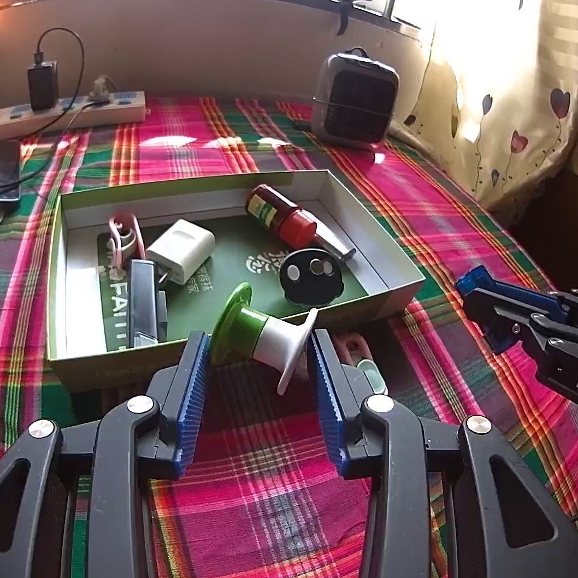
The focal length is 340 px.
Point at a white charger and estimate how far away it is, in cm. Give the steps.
Position in the image: (185, 245)
Edge pixels: (164, 232), (200, 265)
Span in the image = sqrt((200 - 164)**2 + (265 - 232)**2) = 49 px
Real span ~ 3.5 cm
Depth = focal length * real span / span in the image = 340 * 3.5 / 49 = 24.3 cm
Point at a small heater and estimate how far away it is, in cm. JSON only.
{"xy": [355, 96], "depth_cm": 41.3}
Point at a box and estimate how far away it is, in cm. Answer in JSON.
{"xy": [70, 279], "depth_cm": 21.0}
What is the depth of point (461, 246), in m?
0.325
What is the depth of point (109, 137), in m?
0.379
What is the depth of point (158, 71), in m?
0.518
